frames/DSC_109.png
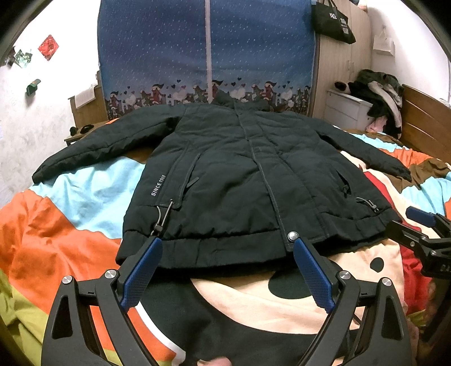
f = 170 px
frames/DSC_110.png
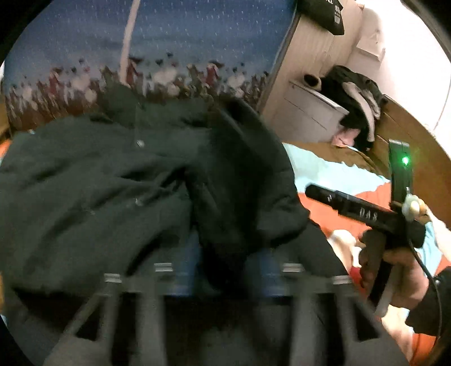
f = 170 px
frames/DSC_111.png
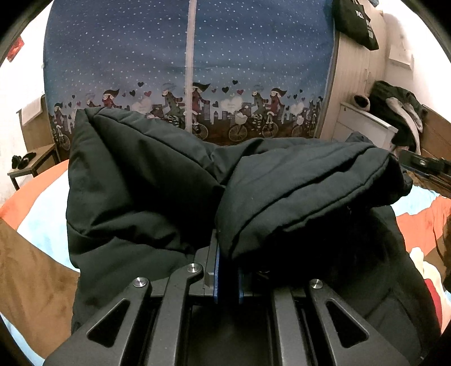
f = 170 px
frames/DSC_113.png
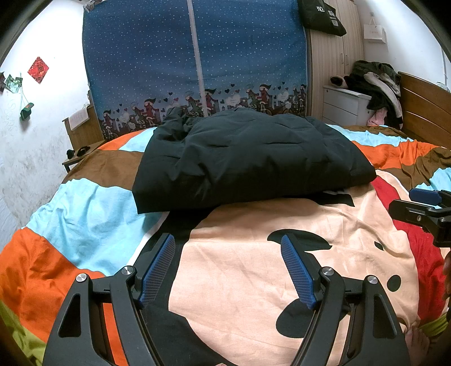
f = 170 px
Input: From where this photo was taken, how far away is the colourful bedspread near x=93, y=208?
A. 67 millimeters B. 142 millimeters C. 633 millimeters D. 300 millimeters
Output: D
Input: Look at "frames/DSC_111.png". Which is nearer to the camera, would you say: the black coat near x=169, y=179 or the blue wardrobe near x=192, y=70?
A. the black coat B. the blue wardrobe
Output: A
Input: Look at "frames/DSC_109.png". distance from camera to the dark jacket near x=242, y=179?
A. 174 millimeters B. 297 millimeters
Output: B
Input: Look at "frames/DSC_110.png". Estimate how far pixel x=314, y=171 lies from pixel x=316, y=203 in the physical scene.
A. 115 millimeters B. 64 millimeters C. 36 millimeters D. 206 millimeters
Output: A
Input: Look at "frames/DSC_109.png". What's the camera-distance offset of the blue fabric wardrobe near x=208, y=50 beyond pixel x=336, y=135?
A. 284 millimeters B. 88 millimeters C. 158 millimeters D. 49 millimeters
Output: A
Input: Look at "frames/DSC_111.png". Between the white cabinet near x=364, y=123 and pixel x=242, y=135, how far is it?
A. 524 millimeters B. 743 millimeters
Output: B
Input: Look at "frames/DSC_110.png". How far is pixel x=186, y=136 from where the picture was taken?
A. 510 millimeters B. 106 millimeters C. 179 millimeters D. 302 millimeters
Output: D
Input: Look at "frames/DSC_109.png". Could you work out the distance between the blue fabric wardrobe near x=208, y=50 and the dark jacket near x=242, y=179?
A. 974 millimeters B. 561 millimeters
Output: A
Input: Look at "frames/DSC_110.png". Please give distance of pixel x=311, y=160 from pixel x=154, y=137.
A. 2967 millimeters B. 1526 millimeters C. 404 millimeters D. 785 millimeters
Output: C
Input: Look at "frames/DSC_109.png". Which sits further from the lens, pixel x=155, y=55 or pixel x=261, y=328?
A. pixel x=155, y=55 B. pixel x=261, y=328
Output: A
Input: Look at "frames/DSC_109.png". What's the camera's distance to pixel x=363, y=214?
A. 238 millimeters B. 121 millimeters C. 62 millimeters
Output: A
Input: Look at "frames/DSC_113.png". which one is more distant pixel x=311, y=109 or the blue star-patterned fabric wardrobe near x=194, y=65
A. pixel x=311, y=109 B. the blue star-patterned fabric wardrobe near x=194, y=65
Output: A
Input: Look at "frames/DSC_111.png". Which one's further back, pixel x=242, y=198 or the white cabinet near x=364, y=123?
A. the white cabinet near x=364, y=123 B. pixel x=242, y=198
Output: A
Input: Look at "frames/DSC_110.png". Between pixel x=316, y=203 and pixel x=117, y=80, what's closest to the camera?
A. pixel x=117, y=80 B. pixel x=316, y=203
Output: B
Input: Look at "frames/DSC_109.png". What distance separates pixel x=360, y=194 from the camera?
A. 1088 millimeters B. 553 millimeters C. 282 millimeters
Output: C
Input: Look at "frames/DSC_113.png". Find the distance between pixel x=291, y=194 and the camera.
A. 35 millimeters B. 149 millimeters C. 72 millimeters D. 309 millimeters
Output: D
